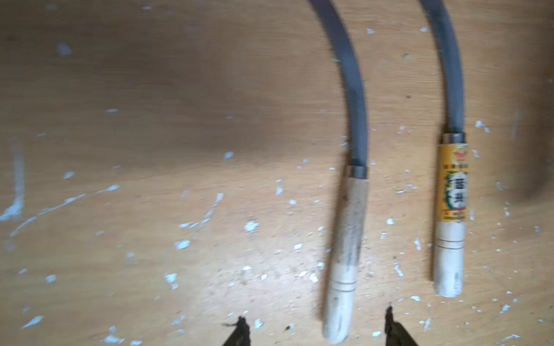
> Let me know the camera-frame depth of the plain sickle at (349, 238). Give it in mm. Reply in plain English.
It's 181 mm away.
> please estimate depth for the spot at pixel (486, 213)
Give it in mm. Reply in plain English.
Looks like 213 mm.
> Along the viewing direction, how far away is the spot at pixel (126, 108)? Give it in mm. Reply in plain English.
Approximately 181 mm.
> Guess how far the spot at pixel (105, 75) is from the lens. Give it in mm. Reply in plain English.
179 mm.
